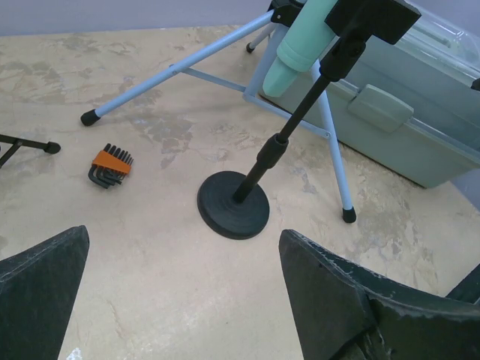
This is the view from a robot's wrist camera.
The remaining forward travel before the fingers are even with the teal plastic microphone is 158 millimetres.
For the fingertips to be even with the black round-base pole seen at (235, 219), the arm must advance 181 millimetres.
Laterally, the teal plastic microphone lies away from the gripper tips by 90 millimetres right.
